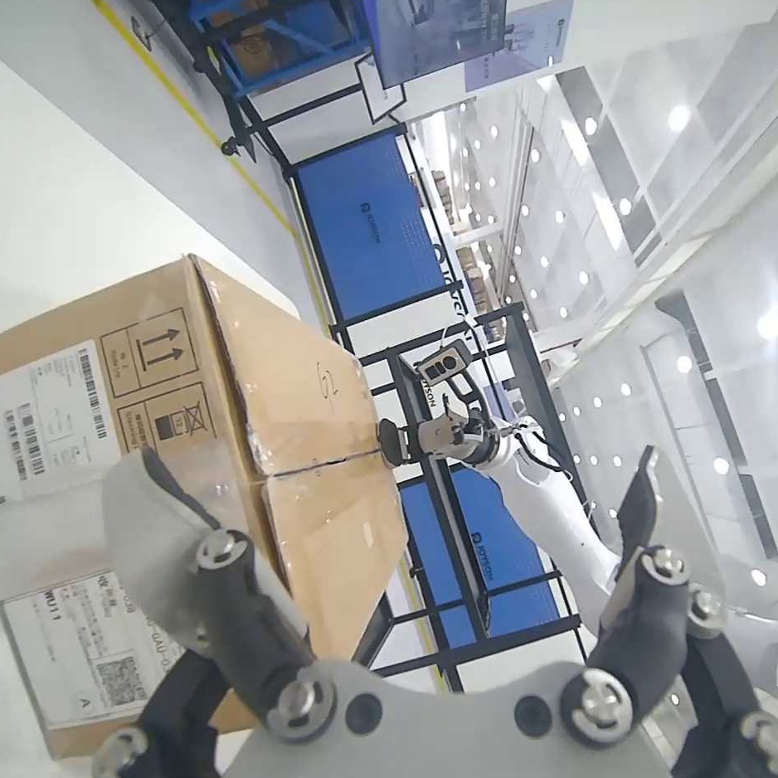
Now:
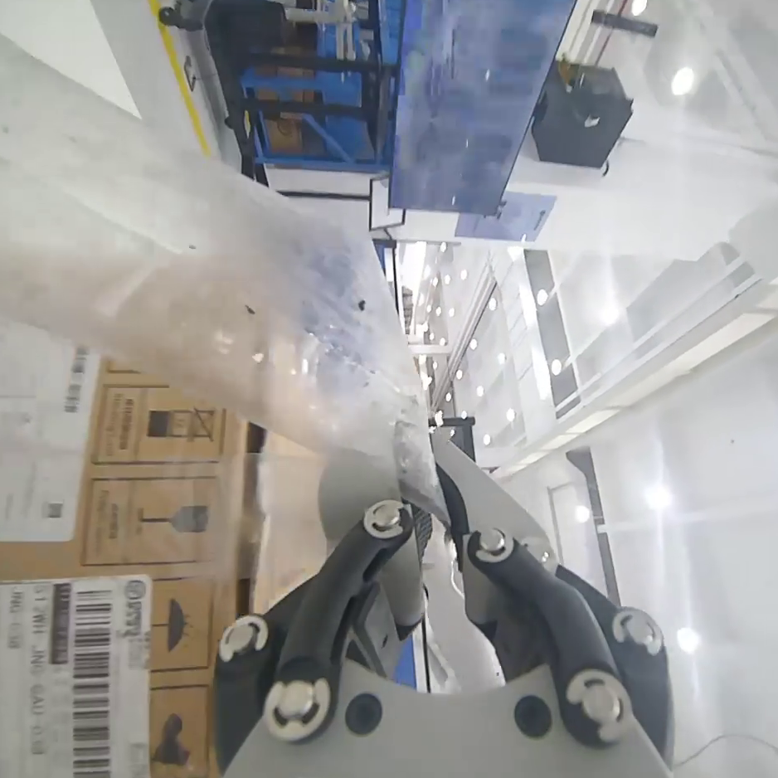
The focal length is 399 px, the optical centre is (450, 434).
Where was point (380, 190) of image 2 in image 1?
[368, 71]
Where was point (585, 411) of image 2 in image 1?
[670, 248]
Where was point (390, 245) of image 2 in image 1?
[400, 131]
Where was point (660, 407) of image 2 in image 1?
[761, 218]
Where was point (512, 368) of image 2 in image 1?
[574, 224]
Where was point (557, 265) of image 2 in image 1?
[601, 79]
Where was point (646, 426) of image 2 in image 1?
[746, 246]
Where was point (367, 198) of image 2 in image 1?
[358, 87]
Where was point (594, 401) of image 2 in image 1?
[677, 233]
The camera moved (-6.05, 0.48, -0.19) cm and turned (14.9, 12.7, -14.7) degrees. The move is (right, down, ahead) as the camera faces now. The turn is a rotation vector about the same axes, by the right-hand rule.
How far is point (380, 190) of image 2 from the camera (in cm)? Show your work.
In image 1: (368, 71)
Lens distortion: too large to triangulate
Depth by eye ≈ 283.2 cm
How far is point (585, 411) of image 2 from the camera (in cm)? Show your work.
In image 1: (670, 248)
Lens distortion: small
Corrected for the turn = (670, 248) rotated by (-14.9, -12.7, 14.7) degrees = (578, 414)
Shift in x = 578 - 585 = -7 px, too small to triangulate
Depth by eye ≈ 528.5 cm
